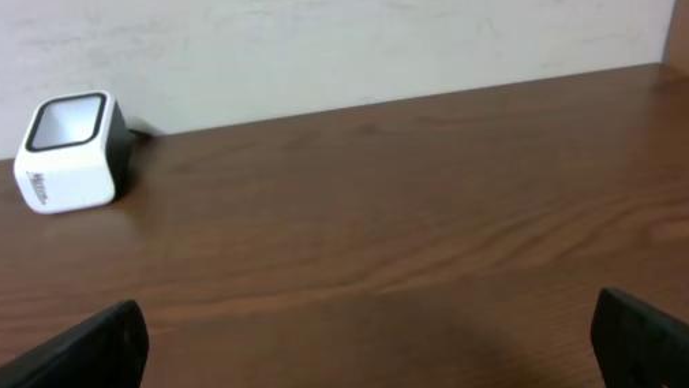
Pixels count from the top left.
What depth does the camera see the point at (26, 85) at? 0.553 metres
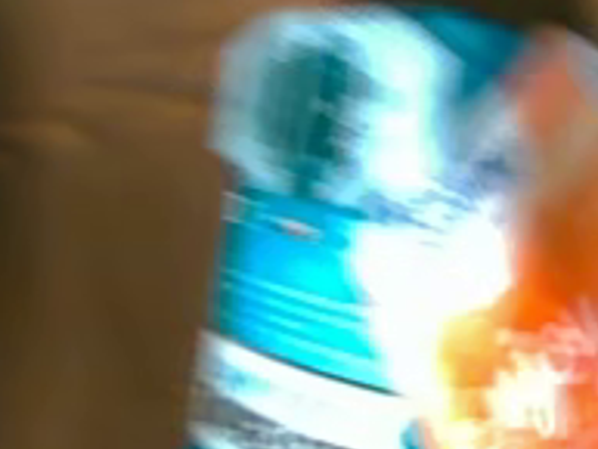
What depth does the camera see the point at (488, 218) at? 0.156 metres
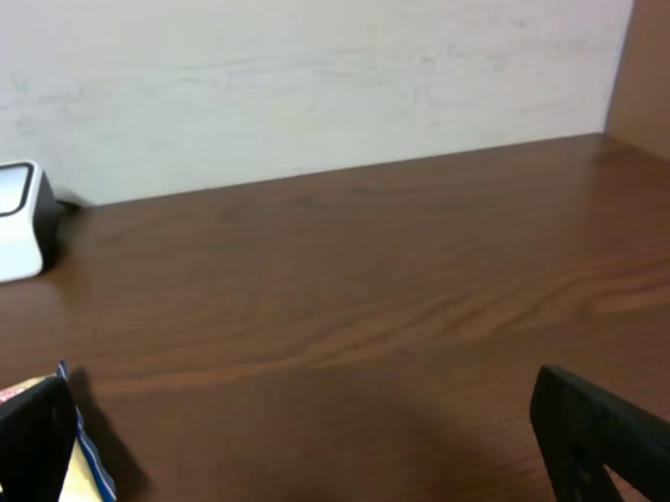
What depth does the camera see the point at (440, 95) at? 0.602 metres
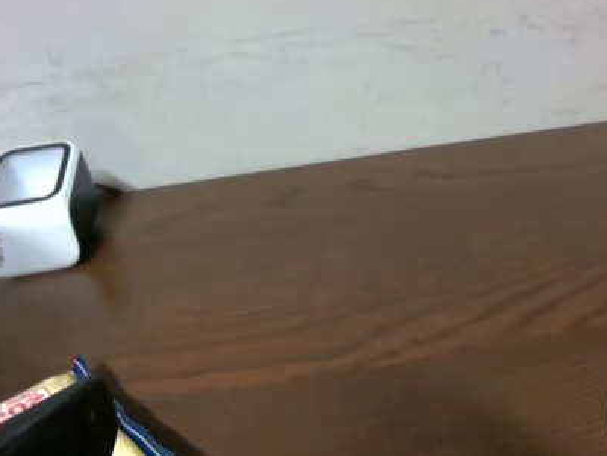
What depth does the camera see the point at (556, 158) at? 0.534 metres
